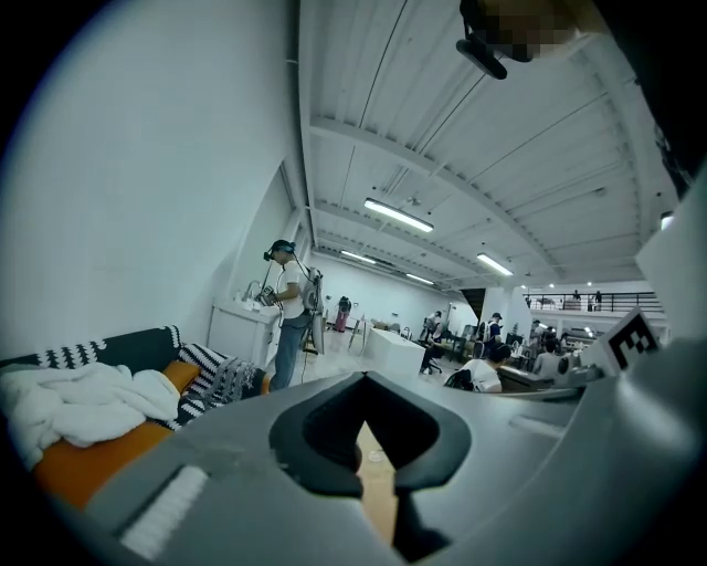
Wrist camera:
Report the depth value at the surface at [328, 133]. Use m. Roughly 1.418 metres
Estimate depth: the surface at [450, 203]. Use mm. Roughly 2140 millimetres
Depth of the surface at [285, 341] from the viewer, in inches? Roughly 54.0 inches
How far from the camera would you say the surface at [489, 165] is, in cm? Roughly 128.0 centimetres
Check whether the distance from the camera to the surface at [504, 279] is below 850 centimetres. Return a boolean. True
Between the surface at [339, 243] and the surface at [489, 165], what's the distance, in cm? Roughly 341.5 centimetres
